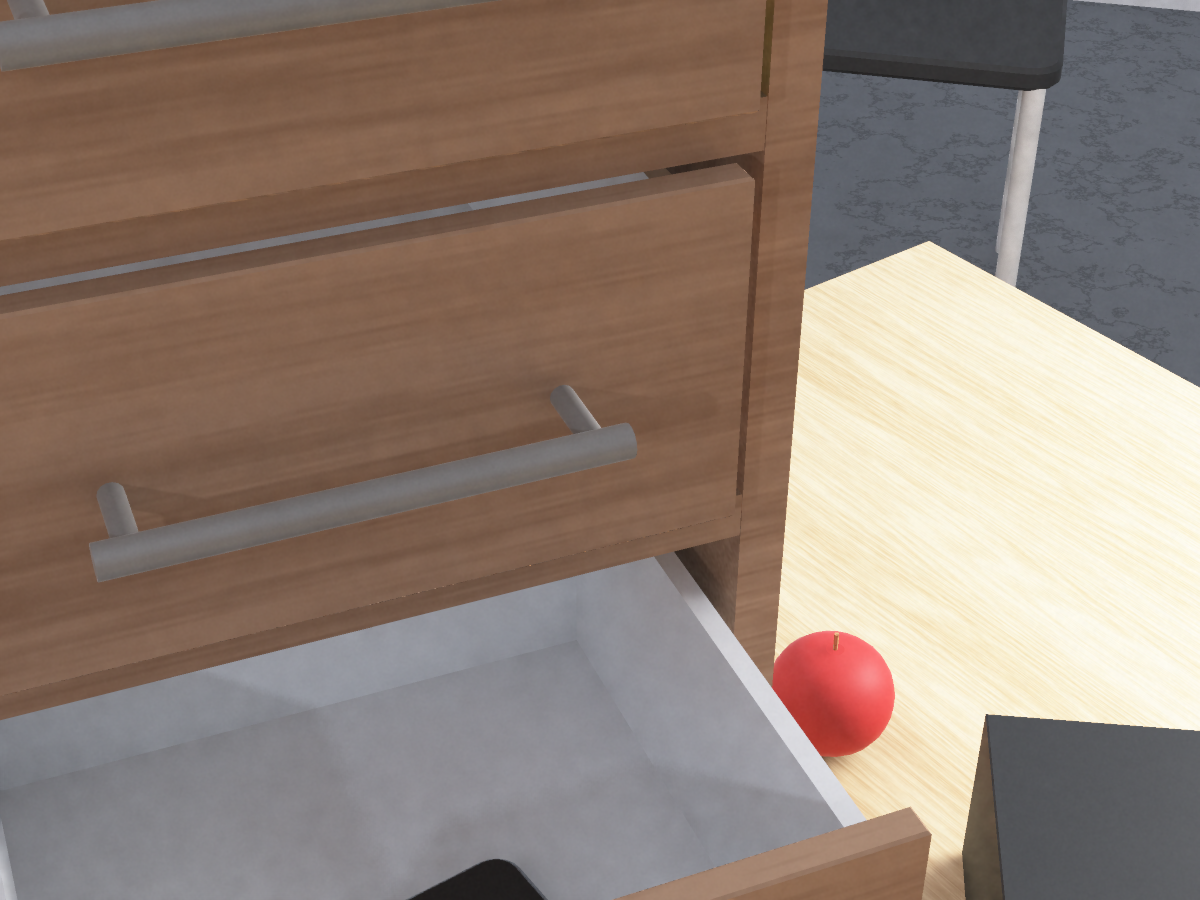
**Give me the depth of pixel (1008, 875). (in mm)**
788 mm

**Relative to pixel (1035, 760), how far back does pixel (1169, 386) sit? (in mm)**
433 mm

**Determine whether pixel (1071, 353) or pixel (191, 292) is closer to the camera.**
Pixel (191, 292)

**Compared to pixel (578, 702), how much farther from the lens is pixel (972, 866)? (in mm)**
115 mm

**How far is pixel (1035, 760) located from pixel (191, 292)? (in mm)**
495 mm

**Measure pixel (1169, 386) to pixel (1071, 353), straight line. (in mm)**
72 mm

